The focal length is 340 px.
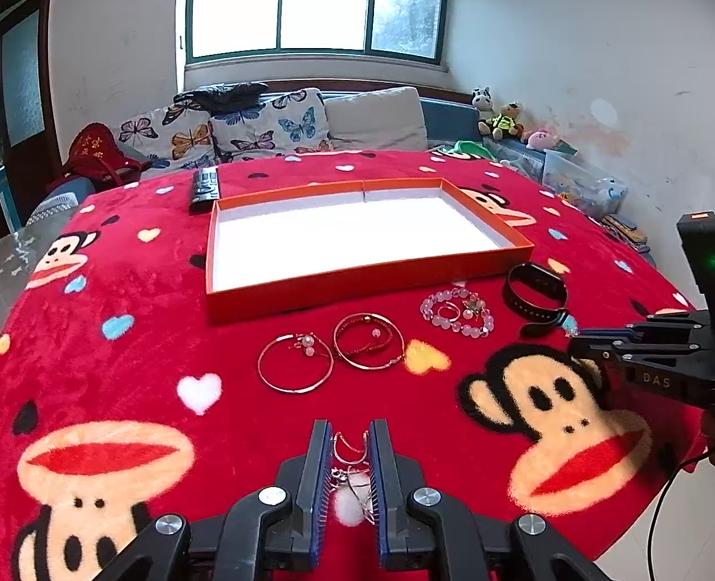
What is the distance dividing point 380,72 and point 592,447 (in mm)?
2896

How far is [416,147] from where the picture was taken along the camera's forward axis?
1.919 meters

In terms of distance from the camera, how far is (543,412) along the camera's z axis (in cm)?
20.0

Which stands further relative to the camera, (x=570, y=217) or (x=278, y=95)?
(x=278, y=95)

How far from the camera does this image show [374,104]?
1.764 meters

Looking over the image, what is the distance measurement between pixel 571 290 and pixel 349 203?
28.6 centimetres

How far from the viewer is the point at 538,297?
11.97 inches

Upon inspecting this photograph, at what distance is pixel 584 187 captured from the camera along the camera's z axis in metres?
1.428

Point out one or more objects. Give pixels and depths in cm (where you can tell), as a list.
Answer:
- orange tray [364, 287]: 27.9 cm
- remote [204, 188]: 44.6 cm
- bead bracelet [456, 313]

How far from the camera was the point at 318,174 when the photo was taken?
1.763 feet

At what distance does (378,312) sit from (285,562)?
22.2 cm

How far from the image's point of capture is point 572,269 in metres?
0.358

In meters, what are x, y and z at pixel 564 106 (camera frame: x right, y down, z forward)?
(1.239, -1.176, 1.609)

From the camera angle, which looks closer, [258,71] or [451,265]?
[451,265]

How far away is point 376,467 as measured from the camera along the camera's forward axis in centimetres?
8.6

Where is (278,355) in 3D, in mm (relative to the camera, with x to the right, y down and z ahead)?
(-54, 44, 229)

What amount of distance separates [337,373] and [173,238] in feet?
0.909

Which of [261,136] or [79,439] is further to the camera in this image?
[261,136]
